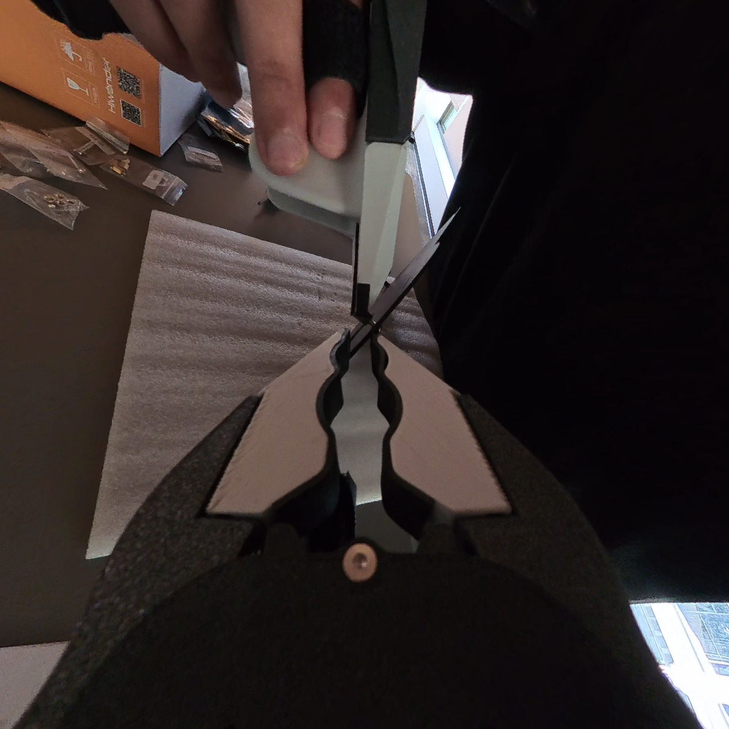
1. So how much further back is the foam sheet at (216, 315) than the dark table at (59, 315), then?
Roughly 5.6 cm.
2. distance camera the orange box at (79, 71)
Around 26.7 cm.
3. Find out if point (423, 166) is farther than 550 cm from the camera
No.
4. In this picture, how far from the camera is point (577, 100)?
Approximately 22.1 cm.
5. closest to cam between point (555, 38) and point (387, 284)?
Closer: point (555, 38)
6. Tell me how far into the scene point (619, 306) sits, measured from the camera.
19.8 cm, roughly.
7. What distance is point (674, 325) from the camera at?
It's roughly 17.4 cm from the lens.
